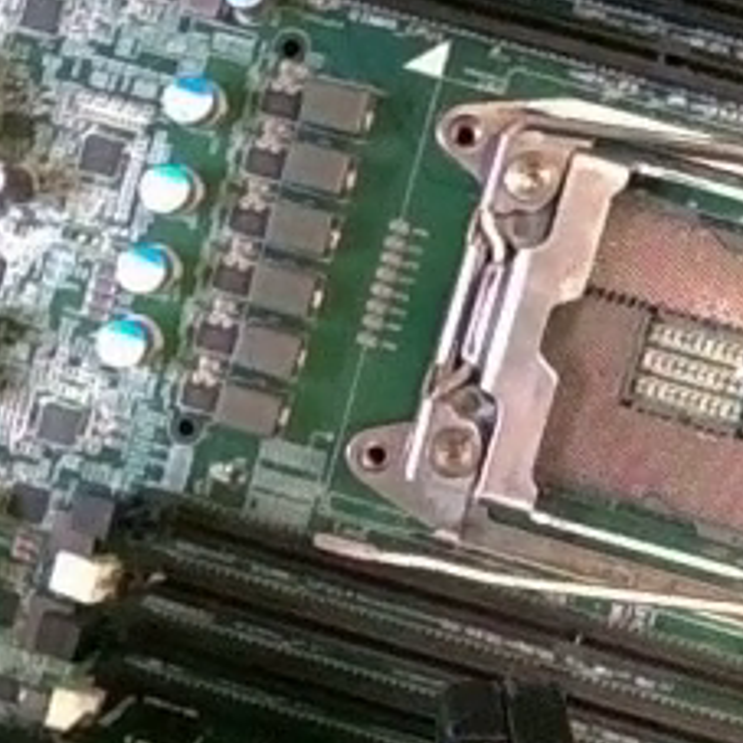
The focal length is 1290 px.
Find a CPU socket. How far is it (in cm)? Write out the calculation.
Position in the image: (695, 387)
Edge pixels: (639, 601), (723, 140)
Size in the image = sqrt((723 - 639)**2 + (601 - 140)**2) = 469 px
True size ~ 7.6 cm
Distance = focal length * true size / size in the image = 1290 * 7.6 / 469 = 20.9 cm
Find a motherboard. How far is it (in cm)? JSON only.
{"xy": [486, 211], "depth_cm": 21.0}
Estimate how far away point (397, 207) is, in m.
0.215
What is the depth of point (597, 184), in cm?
20.4
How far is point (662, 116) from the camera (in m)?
0.211
